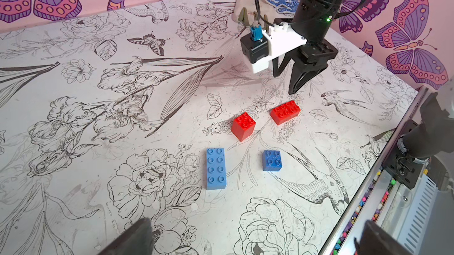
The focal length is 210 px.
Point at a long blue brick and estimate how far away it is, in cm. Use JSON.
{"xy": [215, 168], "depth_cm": 35.6}
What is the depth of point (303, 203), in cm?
37.7
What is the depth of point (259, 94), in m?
0.503
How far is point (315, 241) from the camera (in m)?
0.344
